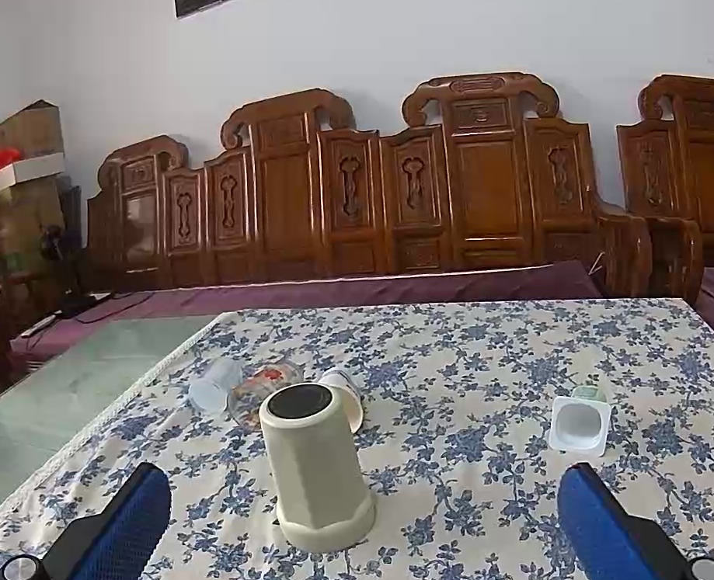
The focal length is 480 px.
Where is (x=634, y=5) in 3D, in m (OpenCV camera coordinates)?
(0.948, -1.023, 1.245)

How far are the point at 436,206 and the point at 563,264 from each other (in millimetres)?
459

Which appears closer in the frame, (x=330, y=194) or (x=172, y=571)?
(x=172, y=571)

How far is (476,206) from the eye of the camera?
1525 millimetres

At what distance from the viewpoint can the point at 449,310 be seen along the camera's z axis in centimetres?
90.8

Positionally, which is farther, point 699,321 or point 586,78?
point 586,78

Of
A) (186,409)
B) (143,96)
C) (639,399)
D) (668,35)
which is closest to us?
(639,399)

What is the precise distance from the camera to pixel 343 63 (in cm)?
161.0

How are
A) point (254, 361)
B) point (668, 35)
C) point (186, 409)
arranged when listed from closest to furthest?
1. point (186, 409)
2. point (254, 361)
3. point (668, 35)

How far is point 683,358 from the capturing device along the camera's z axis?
1.950ft

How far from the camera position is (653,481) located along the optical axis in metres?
0.382

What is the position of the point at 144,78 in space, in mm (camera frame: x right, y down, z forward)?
(-936, -960, 1836)

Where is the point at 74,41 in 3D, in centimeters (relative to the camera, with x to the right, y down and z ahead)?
(-141.7, -129.6, 187.3)

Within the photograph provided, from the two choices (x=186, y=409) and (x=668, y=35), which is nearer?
(x=186, y=409)

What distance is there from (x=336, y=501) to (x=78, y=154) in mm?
2335

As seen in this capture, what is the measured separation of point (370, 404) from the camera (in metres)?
0.618

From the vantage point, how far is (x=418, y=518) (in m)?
0.406

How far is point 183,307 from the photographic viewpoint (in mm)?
1598

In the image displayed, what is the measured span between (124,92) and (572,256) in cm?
198.2

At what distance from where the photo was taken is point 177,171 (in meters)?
1.866

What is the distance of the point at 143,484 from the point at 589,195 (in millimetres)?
1572

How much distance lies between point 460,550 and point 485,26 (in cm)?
160.8

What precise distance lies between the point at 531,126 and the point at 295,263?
0.953 metres
